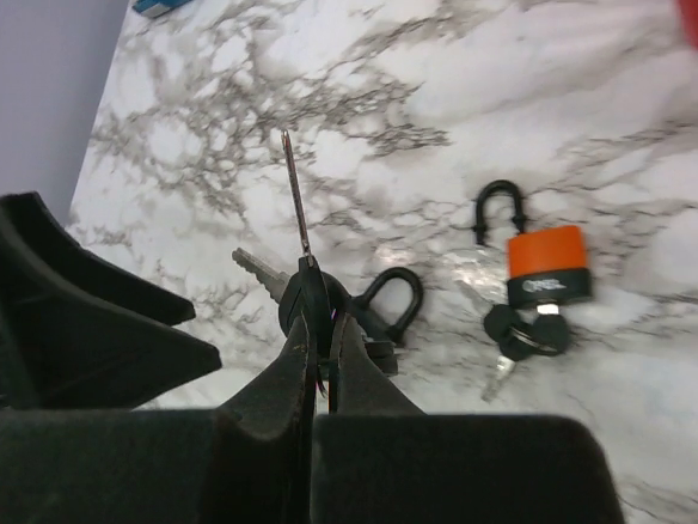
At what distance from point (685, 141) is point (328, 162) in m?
0.25

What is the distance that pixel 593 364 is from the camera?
0.843 feet

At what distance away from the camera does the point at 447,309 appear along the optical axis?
31.1 cm

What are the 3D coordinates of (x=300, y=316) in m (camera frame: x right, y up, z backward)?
(-0.015, -0.017, -0.145)

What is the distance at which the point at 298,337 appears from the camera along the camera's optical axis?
12.5cm

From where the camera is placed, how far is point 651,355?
24.2 cm

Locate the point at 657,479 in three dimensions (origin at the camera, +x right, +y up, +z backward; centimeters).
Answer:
(15.6, -10.9, -23.2)

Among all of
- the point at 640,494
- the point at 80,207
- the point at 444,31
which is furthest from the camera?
the point at 80,207

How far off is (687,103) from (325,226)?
0.815 ft

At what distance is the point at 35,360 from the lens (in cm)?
18.9

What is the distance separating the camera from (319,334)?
129 millimetres

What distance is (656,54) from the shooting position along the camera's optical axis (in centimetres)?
26.6

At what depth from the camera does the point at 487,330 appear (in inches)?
11.31

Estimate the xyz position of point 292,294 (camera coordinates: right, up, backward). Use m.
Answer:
(-0.019, -0.011, -0.158)

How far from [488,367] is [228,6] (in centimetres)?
47.0

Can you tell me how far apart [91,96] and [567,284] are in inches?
27.42

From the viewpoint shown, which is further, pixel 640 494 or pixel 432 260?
pixel 432 260

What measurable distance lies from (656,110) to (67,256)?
34.8 cm

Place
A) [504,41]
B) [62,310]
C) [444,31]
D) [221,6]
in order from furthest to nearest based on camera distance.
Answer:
[221,6] > [444,31] > [504,41] > [62,310]

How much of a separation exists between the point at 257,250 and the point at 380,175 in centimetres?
13.7

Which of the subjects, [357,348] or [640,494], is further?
[640,494]

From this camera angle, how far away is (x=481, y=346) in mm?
294

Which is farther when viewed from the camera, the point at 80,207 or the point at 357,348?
the point at 80,207
